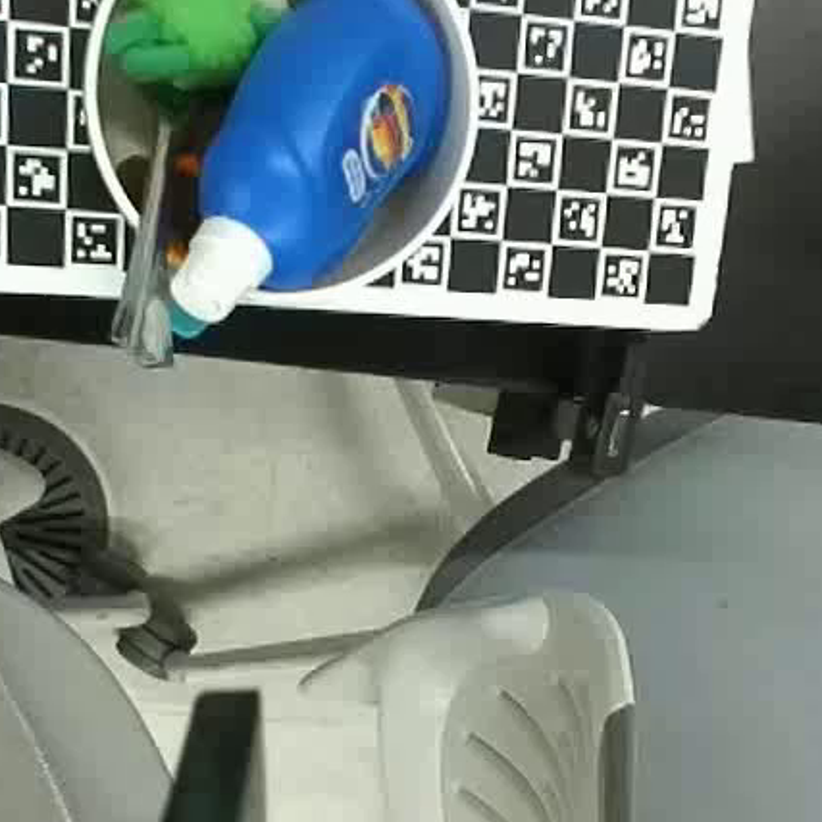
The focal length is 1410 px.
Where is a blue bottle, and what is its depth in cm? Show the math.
Pixel: (339, 99)
Endpoints: (174, 302), (423, 8)
Size in pixels = √((423 - 174)² + (302 - 8)²) = 385 px
Actual size ≈ 12.4 cm
Distance from the camera = focal length · actual size / size in pixels = 1410 · 12.4 / 385 = 45.4 cm
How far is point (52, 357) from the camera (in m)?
1.28
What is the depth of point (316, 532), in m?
1.37
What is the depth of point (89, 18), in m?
0.47
